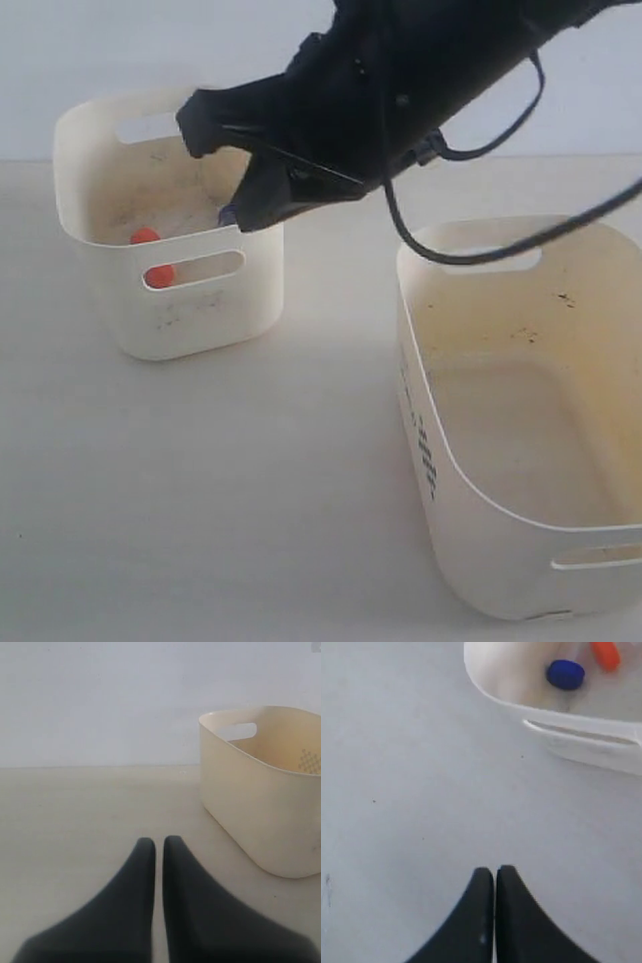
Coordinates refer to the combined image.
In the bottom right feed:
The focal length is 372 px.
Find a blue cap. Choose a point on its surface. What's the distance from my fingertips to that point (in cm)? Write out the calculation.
Where the fingertips would meet: pixel (492, 893), depth ≈ 12.0 cm
Blue cap: pixel (565, 674), depth ≈ 34.4 cm
Ahead = object depth − fingertip depth = 34.4 − 12.0 = 22.4 cm
Right of the fingertips ≈ 6.6 cm
Down from the fingertips ≈ -14.3 cm
Total distance = √(ahead² + right² + down²) = √(22.4² + 6.6² + (-14.3)²) = 27.4 cm
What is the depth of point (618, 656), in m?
0.356
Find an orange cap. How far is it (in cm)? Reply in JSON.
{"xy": [604, 650], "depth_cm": 34.8}
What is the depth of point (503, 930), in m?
0.084
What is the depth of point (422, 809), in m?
0.410
